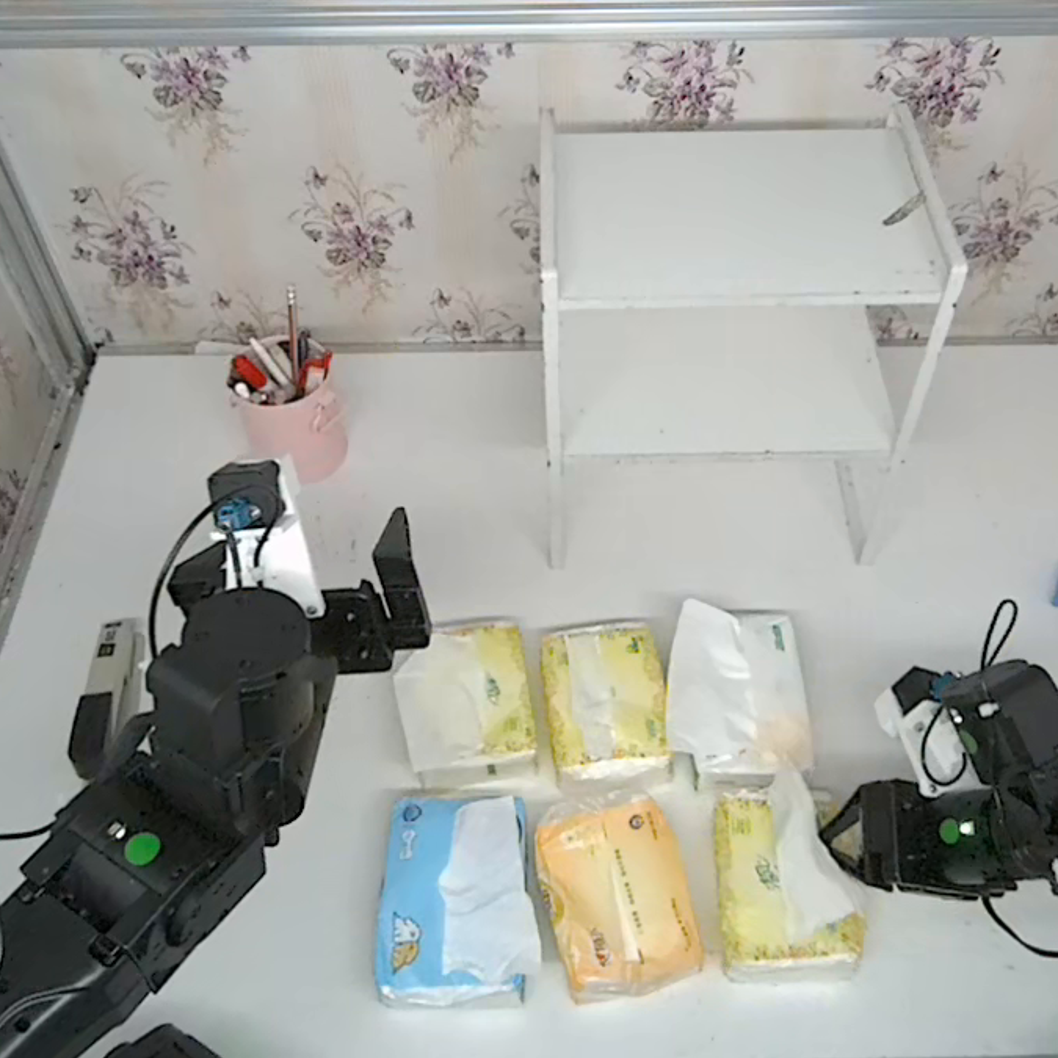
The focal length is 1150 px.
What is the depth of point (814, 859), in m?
0.80
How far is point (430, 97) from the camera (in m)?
1.05
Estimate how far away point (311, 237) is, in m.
1.16
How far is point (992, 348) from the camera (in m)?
1.25
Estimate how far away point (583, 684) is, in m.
0.93
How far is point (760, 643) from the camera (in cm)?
94.4
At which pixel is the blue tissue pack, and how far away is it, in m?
(456, 911), 0.793 m
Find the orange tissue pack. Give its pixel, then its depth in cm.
(613, 872), 84.1 cm
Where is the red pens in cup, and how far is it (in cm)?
(271, 372), 107.1 cm
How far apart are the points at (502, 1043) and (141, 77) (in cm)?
84.5
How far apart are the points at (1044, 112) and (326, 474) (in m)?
0.76
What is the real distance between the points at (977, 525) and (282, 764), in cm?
76.0
